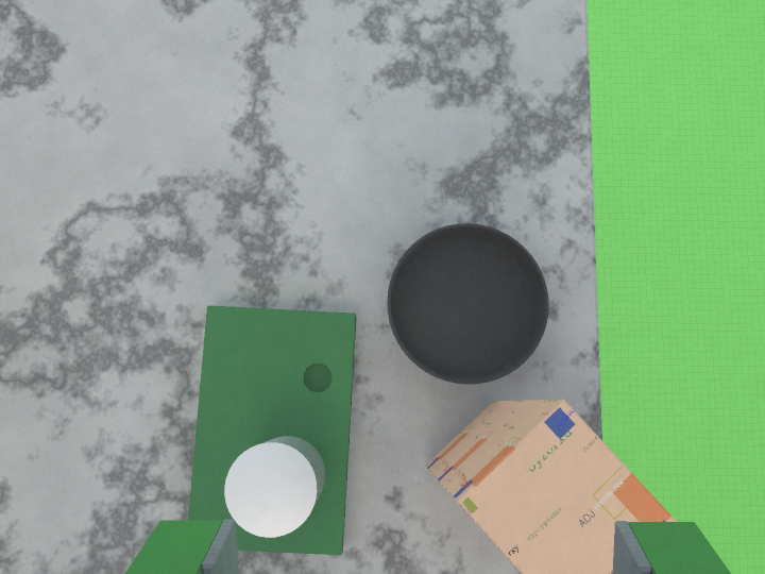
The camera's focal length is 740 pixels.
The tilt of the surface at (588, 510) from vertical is 90 degrees.
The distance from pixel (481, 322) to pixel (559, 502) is 7 inches.
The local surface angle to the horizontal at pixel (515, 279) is 0 degrees.
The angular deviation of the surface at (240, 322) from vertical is 90 degrees.
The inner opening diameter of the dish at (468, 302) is 3 inches.
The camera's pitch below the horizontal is 81 degrees.
